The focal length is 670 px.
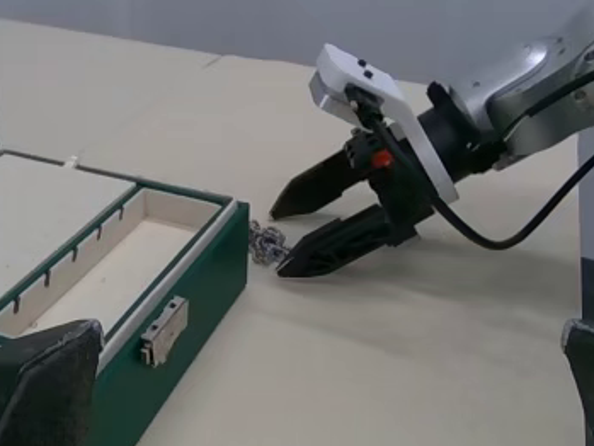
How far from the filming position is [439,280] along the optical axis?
16.40 inches

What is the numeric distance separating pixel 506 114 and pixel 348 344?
0.154 meters

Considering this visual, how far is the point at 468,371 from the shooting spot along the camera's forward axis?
0.347 meters

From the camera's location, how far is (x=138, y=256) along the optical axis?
0.344 m

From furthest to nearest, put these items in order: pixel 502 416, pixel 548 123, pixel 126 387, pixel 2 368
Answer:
pixel 548 123, pixel 502 416, pixel 126 387, pixel 2 368

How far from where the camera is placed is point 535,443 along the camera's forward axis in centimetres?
30.6

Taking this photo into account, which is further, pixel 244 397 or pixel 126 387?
pixel 244 397

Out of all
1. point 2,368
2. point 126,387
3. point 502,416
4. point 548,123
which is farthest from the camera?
point 548,123

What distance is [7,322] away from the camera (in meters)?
0.278

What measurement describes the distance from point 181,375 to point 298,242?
4.77 inches

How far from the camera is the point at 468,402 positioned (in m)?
0.327

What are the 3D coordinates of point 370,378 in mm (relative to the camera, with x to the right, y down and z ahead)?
(37, 80, 339)

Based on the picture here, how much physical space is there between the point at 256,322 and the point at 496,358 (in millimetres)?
131

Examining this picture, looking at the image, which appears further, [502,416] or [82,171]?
[82,171]

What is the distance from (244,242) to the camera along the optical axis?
0.379 meters

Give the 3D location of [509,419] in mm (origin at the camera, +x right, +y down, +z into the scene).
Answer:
(102, 94, 318)

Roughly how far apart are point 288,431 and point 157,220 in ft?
0.484

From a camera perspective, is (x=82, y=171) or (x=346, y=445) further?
(x=82, y=171)

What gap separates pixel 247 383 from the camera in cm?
33.0

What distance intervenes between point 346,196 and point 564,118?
173 mm

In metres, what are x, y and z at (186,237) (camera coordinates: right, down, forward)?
(-0.061, 0.008, 0.370)

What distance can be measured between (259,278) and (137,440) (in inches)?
5.72

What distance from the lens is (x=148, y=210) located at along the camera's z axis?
0.383 m
